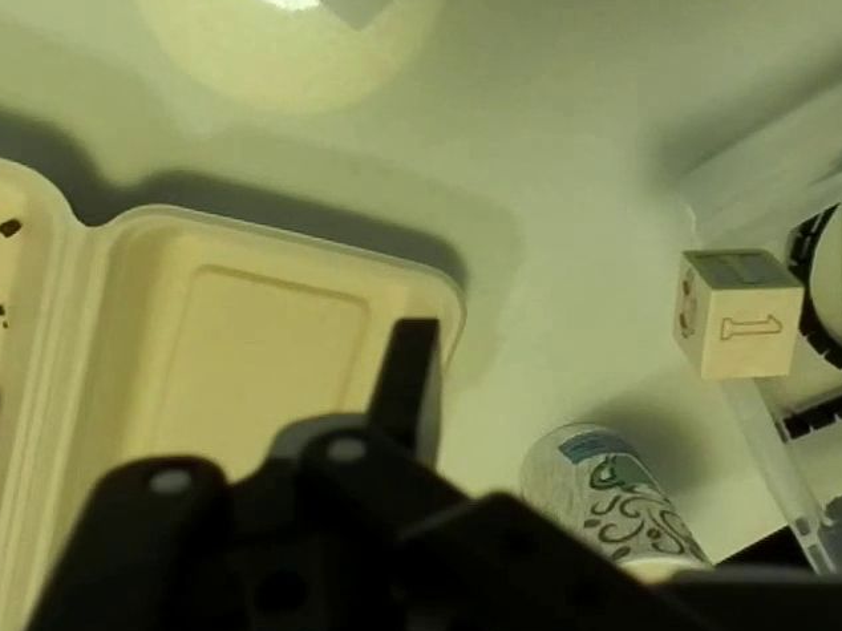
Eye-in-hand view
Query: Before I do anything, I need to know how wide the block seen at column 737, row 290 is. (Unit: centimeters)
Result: Approximately 3.7 centimeters.
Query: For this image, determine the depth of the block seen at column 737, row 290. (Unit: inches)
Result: Close to 11.4 inches.
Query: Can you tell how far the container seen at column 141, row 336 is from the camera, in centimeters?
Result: About 41.1 centimeters.
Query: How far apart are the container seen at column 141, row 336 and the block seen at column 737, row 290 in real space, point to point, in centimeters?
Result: I'd say 25.7 centimeters.
